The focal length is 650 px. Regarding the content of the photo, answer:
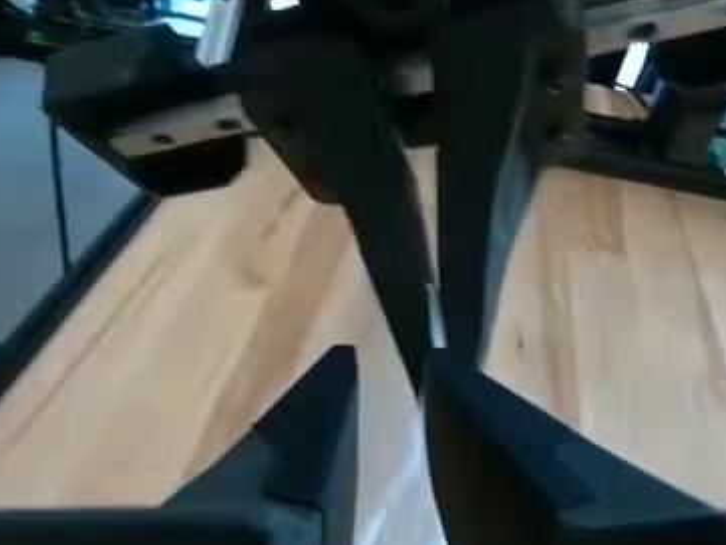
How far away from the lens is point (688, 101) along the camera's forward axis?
49.9 centimetres

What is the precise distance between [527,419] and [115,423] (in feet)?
0.858

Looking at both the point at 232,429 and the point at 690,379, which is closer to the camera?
the point at 232,429

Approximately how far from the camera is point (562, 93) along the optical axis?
0.469 ft

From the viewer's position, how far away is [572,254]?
1.466 feet

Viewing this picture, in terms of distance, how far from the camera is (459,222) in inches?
5.02

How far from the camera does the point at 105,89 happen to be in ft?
0.517

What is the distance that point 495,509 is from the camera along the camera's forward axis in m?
0.075

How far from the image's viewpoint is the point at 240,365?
0.334 m

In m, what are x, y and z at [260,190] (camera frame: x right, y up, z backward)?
(-0.073, 0.059, -0.458)

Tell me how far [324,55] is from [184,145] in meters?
0.070

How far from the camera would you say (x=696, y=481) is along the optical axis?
1.041 ft

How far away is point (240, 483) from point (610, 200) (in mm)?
493

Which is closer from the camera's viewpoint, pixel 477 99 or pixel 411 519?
pixel 477 99

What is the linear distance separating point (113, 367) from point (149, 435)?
4.7 centimetres

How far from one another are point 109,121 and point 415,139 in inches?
3.16

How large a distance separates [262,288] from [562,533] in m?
0.331

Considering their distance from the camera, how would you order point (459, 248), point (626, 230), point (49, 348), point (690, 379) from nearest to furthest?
1. point (459, 248)
2. point (49, 348)
3. point (690, 379)
4. point (626, 230)

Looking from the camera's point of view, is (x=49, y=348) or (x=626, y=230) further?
(x=626, y=230)

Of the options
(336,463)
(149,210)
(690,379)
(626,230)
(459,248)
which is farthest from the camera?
(626,230)

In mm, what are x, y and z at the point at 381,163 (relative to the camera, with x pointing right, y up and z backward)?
(3, 22, -133)

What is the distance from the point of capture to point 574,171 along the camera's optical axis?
532mm

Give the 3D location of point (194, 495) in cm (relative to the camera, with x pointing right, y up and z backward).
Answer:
(-1.6, -2.1, -6.1)
